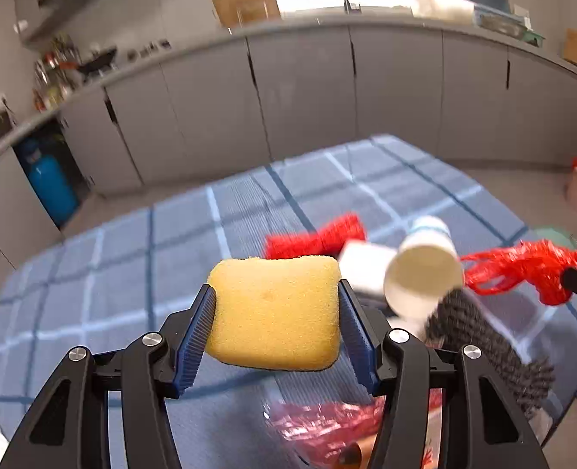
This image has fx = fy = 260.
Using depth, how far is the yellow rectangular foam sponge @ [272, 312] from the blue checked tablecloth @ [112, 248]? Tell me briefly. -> Close to 35.7 centimeters.
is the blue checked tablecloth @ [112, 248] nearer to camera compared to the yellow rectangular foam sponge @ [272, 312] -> no
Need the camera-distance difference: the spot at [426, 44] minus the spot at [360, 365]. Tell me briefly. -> The gap is 72.3 centimeters.
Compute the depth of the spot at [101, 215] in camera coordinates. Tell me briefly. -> I'd say 143.2 centimeters.
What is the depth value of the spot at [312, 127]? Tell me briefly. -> Around 114.8 centimeters.
